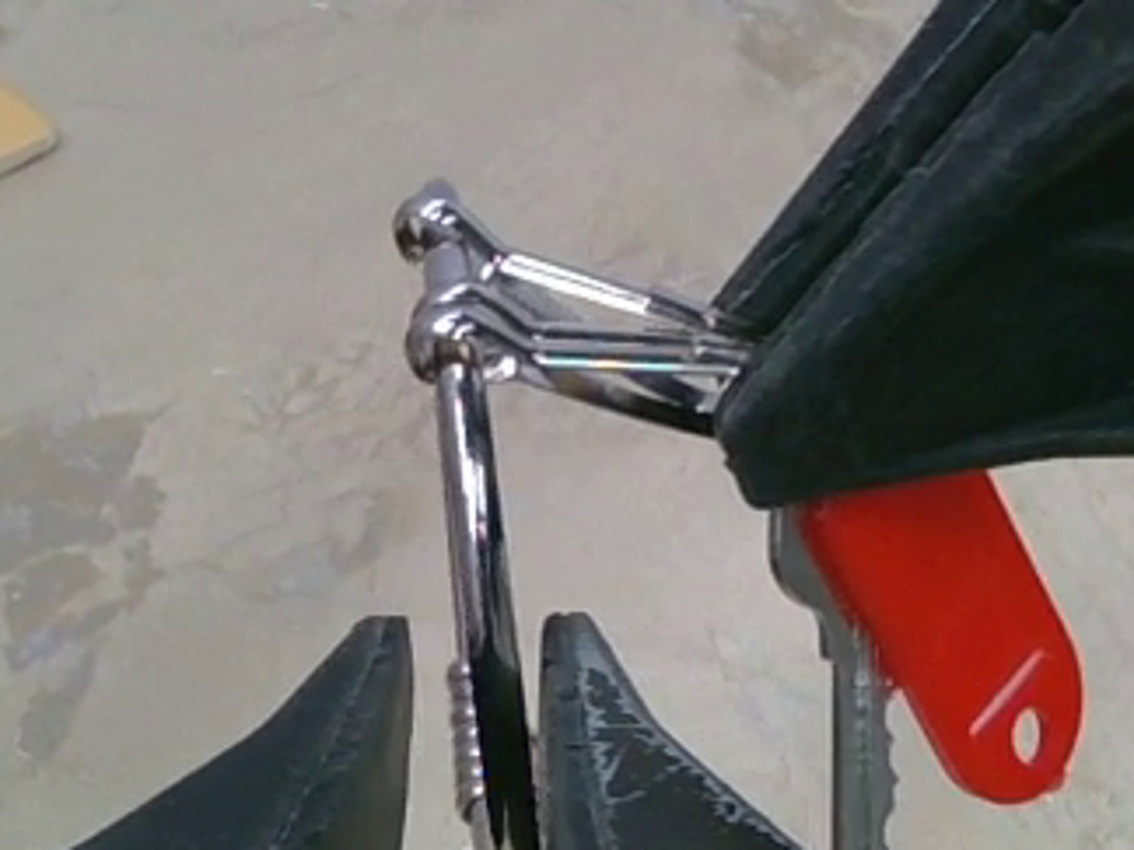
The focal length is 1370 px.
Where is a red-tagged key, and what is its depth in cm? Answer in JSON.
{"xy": [953, 617], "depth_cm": 13.5}
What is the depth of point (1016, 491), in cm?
44.2
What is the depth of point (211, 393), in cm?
43.2
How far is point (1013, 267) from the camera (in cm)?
10.7
